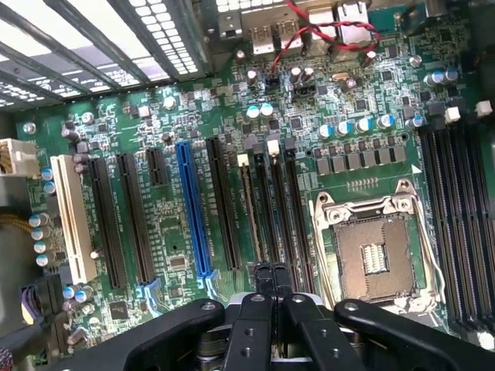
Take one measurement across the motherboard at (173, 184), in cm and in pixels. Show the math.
Real span ≈ 27.9 cm
Endpoints: (29, 193), (432, 169)
Span in the image = √((432 − 29)² + (193 − 169)²) = 404 px
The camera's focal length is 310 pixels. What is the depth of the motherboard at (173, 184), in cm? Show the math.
Depth = focal length × real span ÷ span in the image = 310 × 27.9 ÷ 404 = 21.4 cm
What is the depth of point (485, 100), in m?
0.20
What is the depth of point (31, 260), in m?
0.21
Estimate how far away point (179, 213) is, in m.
0.21
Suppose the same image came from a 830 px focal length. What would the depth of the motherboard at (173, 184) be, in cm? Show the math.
Depth = focal length × real span ÷ span in the image = 830 × 27.9 ÷ 404 = 57.3 cm
